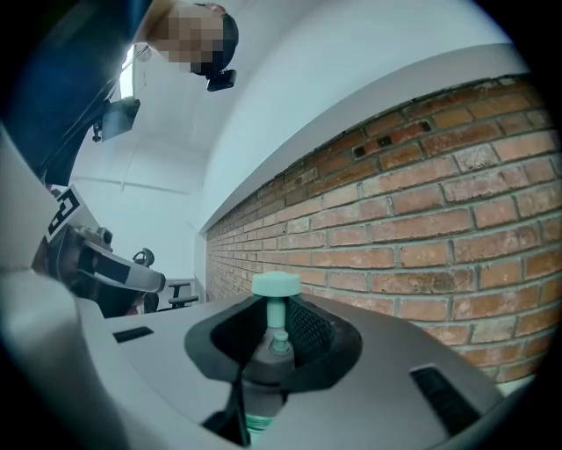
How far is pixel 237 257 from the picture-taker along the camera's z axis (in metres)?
0.90

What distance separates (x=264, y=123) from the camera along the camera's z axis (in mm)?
481

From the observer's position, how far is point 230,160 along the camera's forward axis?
2.724 feet

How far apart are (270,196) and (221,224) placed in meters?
0.88

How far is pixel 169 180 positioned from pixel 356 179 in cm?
272.3

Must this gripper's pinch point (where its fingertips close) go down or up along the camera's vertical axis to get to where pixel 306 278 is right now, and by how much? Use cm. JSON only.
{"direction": "down", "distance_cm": 11.2}

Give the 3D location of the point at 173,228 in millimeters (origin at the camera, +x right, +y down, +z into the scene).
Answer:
(-1682, -9, 1819)

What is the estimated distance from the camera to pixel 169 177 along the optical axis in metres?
1.88

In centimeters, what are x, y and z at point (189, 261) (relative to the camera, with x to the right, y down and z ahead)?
(-142.5, 53.0, 187.6)

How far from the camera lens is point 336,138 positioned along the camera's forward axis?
366 mm

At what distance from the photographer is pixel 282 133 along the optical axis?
0.37 metres

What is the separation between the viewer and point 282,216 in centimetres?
55.6

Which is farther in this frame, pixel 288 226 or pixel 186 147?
pixel 186 147

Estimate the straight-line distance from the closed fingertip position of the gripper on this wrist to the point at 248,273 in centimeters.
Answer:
69.3

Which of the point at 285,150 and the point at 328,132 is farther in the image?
the point at 285,150

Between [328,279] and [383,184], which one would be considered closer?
[383,184]

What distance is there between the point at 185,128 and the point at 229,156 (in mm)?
1951

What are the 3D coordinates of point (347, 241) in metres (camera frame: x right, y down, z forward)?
(0.186, 0.034, 0.329)

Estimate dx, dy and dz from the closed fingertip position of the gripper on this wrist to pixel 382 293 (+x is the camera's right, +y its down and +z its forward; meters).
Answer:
(0.247, 0.095, 0.133)

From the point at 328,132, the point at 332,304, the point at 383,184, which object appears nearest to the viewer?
the point at 332,304

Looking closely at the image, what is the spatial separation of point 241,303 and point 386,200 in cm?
35.0

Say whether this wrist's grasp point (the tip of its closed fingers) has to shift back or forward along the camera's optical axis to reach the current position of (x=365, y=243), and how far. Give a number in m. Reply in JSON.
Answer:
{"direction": "forward", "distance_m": 0.183}

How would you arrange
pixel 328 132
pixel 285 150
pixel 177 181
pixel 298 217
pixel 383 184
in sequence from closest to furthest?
pixel 383 184 → pixel 328 132 → pixel 285 150 → pixel 298 217 → pixel 177 181

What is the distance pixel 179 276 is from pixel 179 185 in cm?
155.4

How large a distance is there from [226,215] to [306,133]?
1.09 meters

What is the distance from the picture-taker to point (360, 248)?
0.30 m

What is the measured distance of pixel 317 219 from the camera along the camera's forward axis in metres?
0.41
